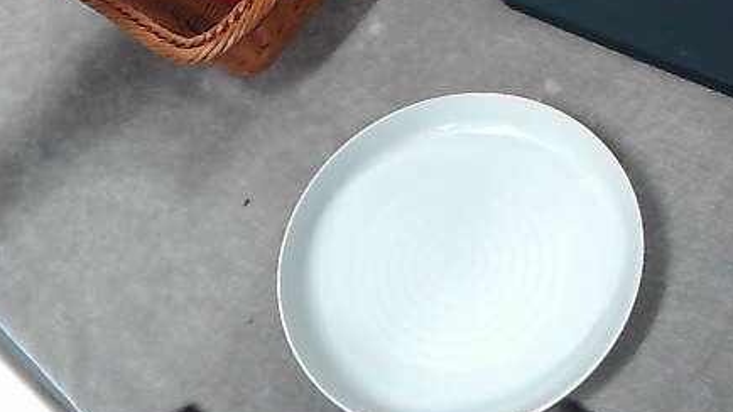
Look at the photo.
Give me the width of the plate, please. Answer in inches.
7.2 inches.
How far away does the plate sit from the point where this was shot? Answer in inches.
15.3 inches.
